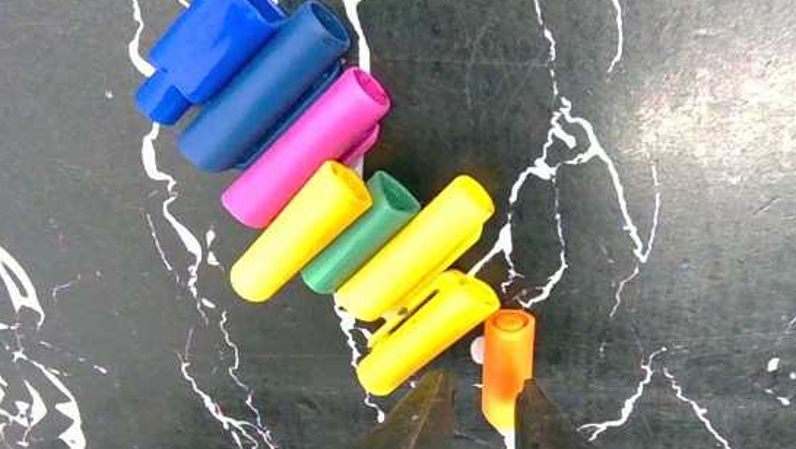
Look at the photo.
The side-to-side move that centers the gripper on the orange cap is 0.3 inches right.
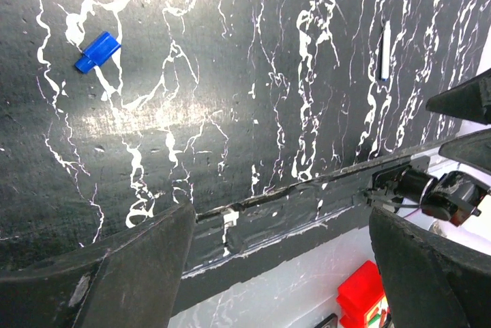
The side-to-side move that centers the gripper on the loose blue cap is 5.3 inches left.
